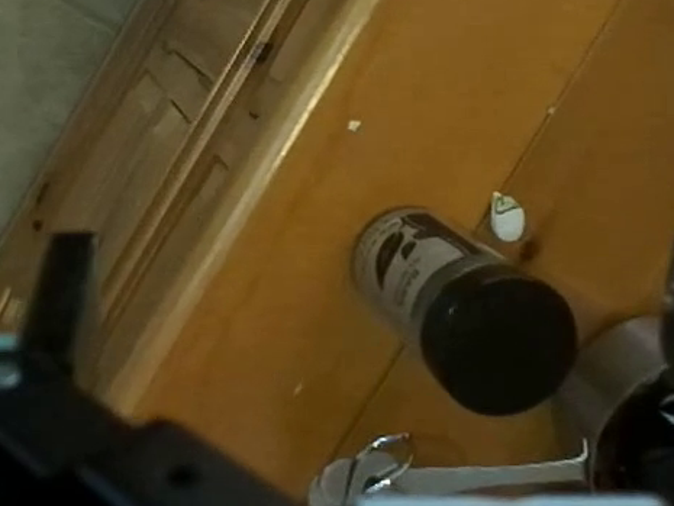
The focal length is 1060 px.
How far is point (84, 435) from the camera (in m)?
0.099
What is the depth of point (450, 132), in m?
0.390
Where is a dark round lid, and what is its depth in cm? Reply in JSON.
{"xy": [499, 337], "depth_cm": 30.3}
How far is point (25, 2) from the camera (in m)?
1.198
